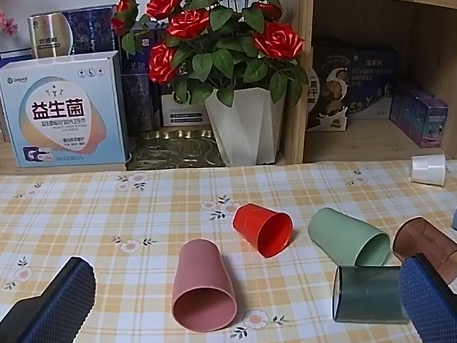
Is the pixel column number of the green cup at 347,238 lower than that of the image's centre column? no
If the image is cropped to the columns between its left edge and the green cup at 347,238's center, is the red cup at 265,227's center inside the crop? yes
